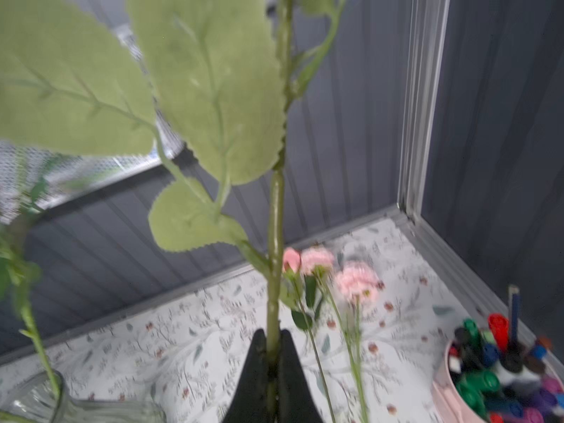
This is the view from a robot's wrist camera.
Out of the spot at pixel [337, 186] and the spot at pixel [480, 185], which one is the farther away?
Answer:
spot at pixel [337, 186]
Out of the spot at pixel [120, 326] and the spot at pixel [389, 393], which one is the farther away?
Answer:
spot at pixel [120, 326]
Out of the spot at pixel [551, 191] and the spot at pixel [381, 14], which one is the farther away?
Answer:
spot at pixel [381, 14]
Estimate how far the spot at pixel [337, 186] lies from the spot at pixel [551, 191] in the physical scene. Answer in millimeters. No need to be exact.
Answer:
303
